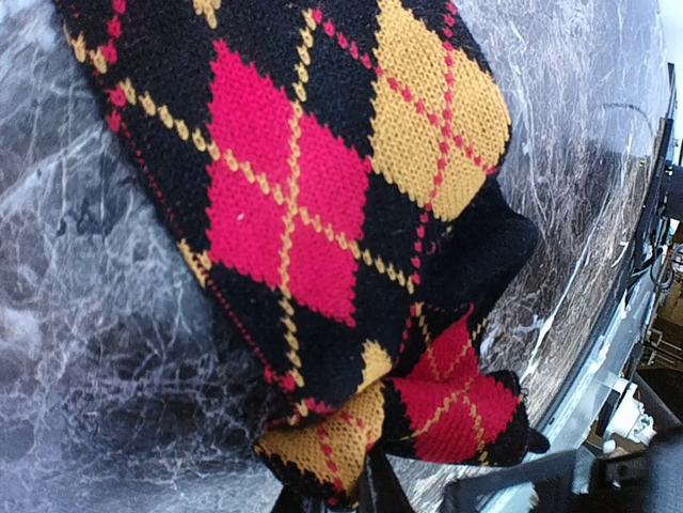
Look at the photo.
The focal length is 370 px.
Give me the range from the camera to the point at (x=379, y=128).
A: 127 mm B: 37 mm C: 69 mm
C
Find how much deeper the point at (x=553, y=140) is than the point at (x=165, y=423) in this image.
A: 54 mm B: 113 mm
A
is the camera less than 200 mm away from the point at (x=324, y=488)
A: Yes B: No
A
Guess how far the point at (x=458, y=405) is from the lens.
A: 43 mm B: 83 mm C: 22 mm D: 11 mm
B
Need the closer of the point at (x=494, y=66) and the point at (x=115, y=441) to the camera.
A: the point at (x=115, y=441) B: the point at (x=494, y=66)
A
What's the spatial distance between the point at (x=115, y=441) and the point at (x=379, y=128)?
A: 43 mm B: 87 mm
B
